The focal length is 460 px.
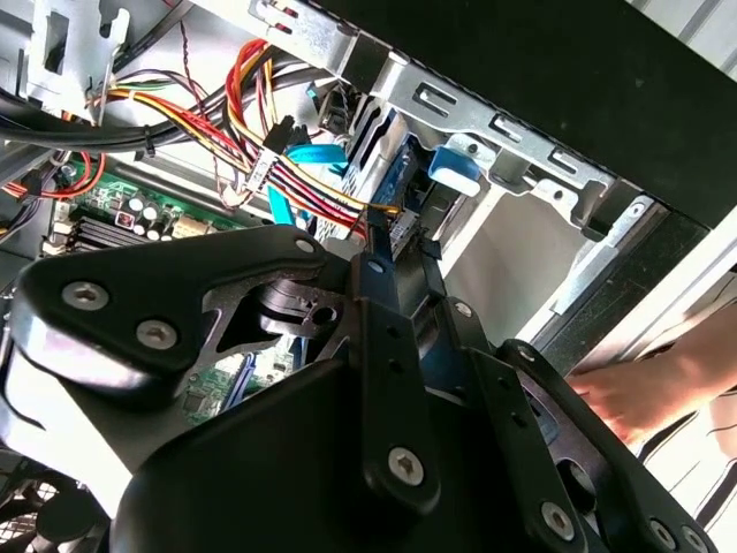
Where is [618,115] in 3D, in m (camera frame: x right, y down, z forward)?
(0.072, -0.045, 0.129)

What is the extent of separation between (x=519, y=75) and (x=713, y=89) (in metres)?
0.057

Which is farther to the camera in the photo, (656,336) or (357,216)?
(656,336)

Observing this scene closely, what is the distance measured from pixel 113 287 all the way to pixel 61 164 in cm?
25.3

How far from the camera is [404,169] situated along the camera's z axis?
6.25 inches

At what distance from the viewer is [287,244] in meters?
0.106

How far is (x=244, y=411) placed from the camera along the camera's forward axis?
0.232ft

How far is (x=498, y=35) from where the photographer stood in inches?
4.54

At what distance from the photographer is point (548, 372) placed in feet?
0.387

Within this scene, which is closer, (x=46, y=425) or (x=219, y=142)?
(x=46, y=425)

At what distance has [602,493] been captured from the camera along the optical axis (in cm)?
9.0

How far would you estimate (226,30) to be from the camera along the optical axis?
260mm

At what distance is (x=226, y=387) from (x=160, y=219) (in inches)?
6.68

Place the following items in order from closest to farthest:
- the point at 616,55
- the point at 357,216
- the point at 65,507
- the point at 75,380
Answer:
the point at 75,380 → the point at 616,55 → the point at 357,216 → the point at 65,507

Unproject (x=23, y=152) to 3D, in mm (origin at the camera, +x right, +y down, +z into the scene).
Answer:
(-180, -64, 236)

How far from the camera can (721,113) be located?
0.130 m

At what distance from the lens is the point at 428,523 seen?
6.5 centimetres

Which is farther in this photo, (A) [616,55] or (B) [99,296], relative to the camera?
(A) [616,55]

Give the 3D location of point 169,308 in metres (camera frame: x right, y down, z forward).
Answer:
(-0.032, 0.006, 0.074)

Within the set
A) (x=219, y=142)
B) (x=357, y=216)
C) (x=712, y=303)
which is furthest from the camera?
(x=712, y=303)

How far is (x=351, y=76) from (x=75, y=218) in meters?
0.254

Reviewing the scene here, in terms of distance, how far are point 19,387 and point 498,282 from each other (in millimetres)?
220

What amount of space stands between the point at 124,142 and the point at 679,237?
0.820ft
